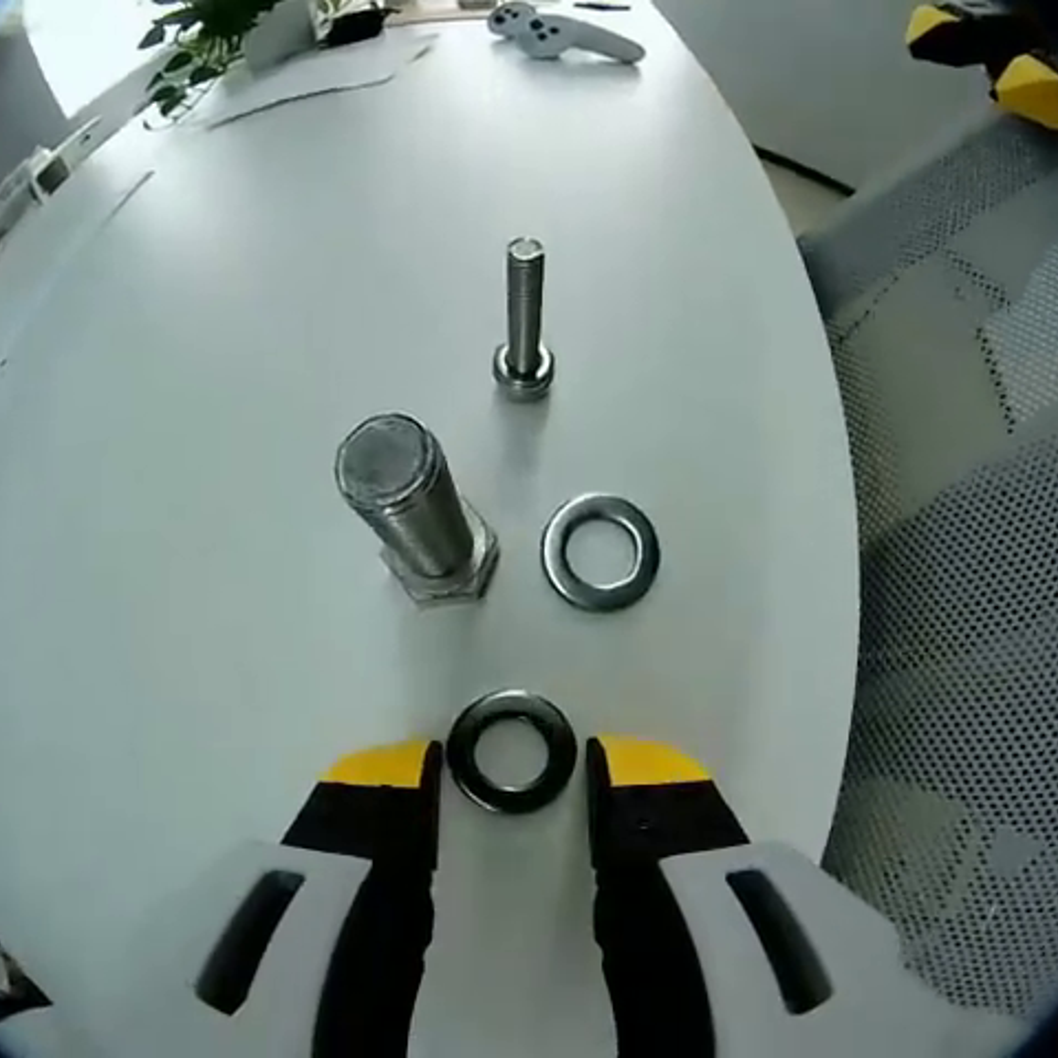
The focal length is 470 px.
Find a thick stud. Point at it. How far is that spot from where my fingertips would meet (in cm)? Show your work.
Where the fingertips would meet: pixel (498, 714), depth ≈ 12.4 cm
Thick stud: pixel (413, 519), depth ≈ 8.5 cm
Ahead = object depth - fingertip depth = 8.5 - 12.4 = -3.9 cm
Right of the fingertips ≈ -1.5 cm
Down from the fingertips ≈ -5.3 cm
Straight-line distance = √(ahead² + right² + down²) = √((-3.9)² + (-1.5)² + (-5.3)²) = 6.7 cm
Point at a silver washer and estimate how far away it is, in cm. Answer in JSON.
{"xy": [600, 552], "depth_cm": 14.0}
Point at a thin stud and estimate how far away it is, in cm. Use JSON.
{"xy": [525, 320], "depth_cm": 12.0}
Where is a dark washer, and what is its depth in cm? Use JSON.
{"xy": [510, 750], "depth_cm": 12.5}
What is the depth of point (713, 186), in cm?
20.2
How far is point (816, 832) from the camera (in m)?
0.11
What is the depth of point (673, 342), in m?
0.16
